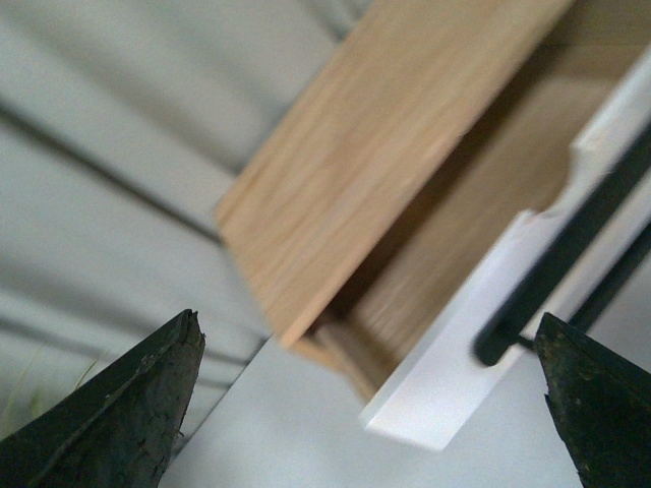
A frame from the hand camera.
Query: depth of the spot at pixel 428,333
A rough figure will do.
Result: 21 centimetres
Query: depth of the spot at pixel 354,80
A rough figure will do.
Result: 40 centimetres
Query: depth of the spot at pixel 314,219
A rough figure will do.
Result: 32 centimetres
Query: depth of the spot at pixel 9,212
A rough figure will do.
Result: 39 centimetres
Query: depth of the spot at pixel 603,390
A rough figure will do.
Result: 8 centimetres
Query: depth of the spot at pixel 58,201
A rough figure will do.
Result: 41 centimetres
